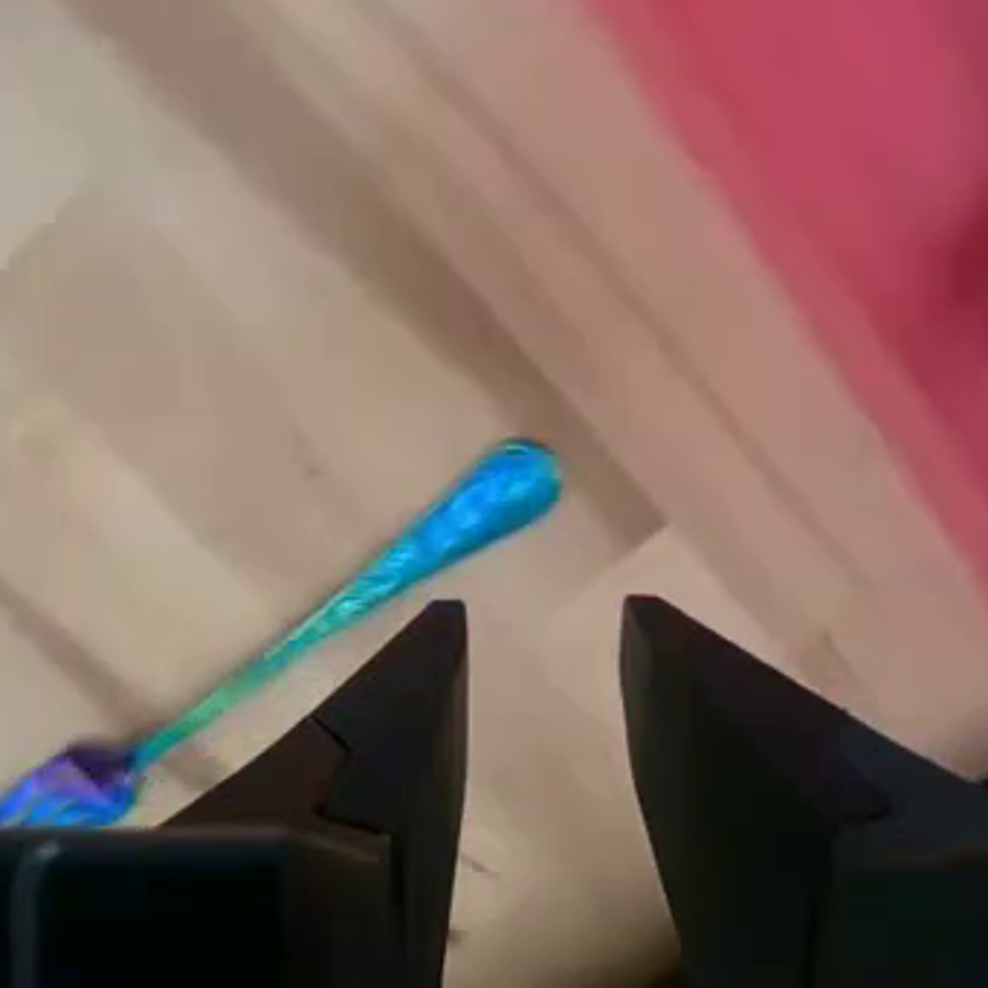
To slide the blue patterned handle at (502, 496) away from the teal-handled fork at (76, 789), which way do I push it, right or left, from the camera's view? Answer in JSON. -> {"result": "right"}
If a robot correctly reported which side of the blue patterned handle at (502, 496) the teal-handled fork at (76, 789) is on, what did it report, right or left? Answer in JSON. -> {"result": "left"}
